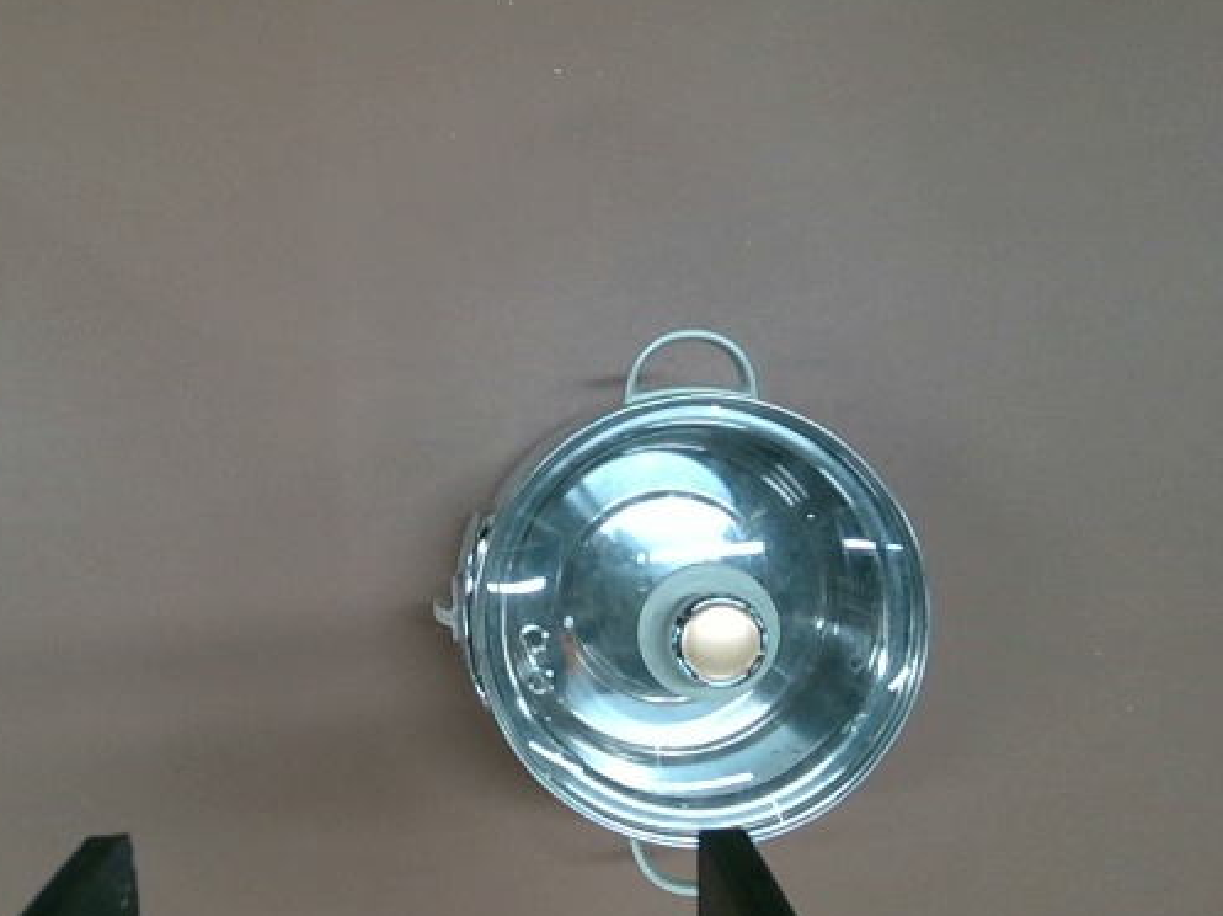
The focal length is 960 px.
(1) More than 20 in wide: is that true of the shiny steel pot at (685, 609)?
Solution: Nope.
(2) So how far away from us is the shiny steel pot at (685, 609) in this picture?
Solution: Depth: 465 mm.
